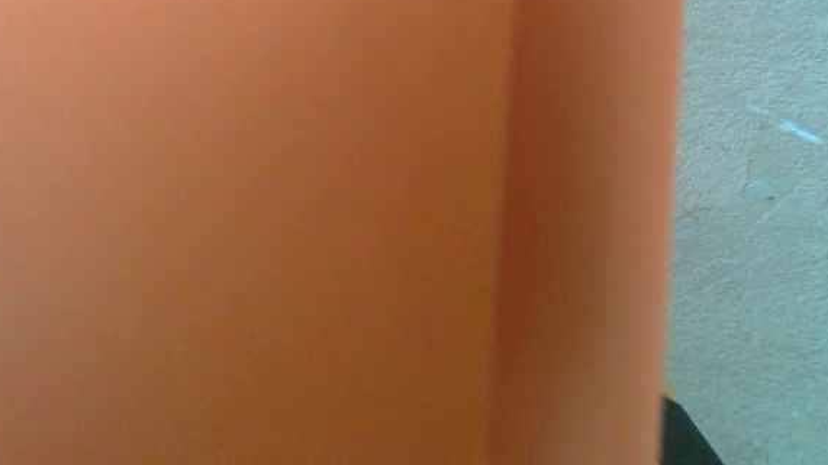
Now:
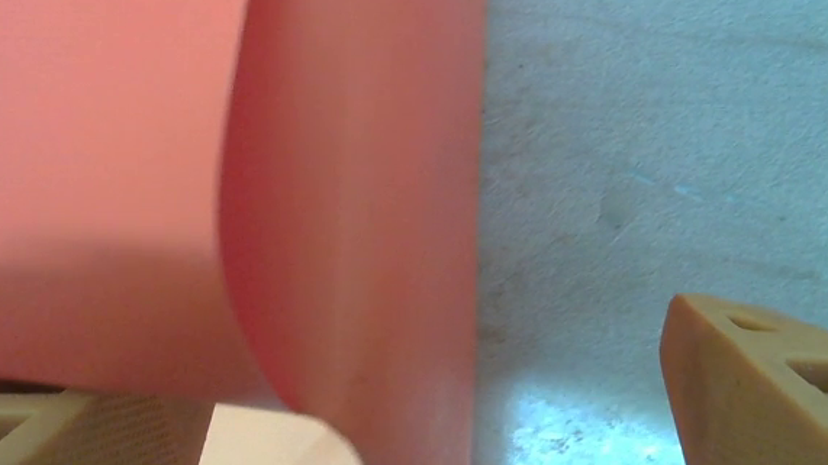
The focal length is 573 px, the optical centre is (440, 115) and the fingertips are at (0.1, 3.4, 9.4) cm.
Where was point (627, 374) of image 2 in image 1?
[778, 398]
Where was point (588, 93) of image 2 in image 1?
[734, 20]
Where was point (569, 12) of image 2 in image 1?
out of view
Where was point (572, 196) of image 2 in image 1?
[707, 156]
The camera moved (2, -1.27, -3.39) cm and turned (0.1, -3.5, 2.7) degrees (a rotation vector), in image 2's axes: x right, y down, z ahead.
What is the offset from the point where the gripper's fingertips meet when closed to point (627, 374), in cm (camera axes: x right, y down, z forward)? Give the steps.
Match in image 1: (778, 398)
Lens distortion: small
With the camera's turn undone = (778, 398) rotated by (-0.1, 3.5, -2.7) degrees = (841, 393)
Shift in x = 841 - 627 = 214 px
Pixels from centre = 841 - 440 = 401 px
Depth = (focal length · move right - pixels from centre · move ahead) / shift = (573 · 2 - 401 · (-3.39)) / 214 = (1146 - (-1359.39)) / 214 = 2505.39 / 214 = 11.7 cm
Right of the camera = (x - centre x) · depth / focal length = (627 - 440) · 11.7 / 573 = 3.8 cm
Down from the camera = (y - centre y) · depth / focal length = (374 - 115) · 11.7 / 573 = 5.3 cm
From the fingertips = (right, down, depth) - fingertips = (3.8, 5.3, 11.7) - (0.1, 3.4, 9.4) = (3.7, 1.9, 2.3) cm
Between the fingers? no
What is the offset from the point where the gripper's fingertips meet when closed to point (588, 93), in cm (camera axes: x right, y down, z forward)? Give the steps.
Match in image 1: (734, 20)
Lens distortion: small
With the camera's turn undone = (734, 20) rotated by (-0.1, 3.5, -2.7) degrees = (775, 3)
Shift in x = 775 - 588 = 187 px
Pixels from centre = 775 - 440 = 335 px
Depth = (focal length · move right - pixels from centre · move ahead) / shift = (573 · 2 - 335 · (-3.39)) / 187 = (1146 - (-1135.65)) / 187 = 2281.65 / 187 = 12.2 cm
Right of the camera = (x - centre x) · depth / focal length = (588 - 440) · 12.2 / 573 = 3.2 cm
Down from the camera = (y - centre y) · depth / focal length = (93 - 115) · 12.2 / 573 = -0.5 cm
From the fingertips = (right, down, depth) - fingertips = (3.2, -0.5, 12.2) - (0.1, 3.4, 9.4) = (3.1, -3.9, 2.8) cm
Between the fingers? no
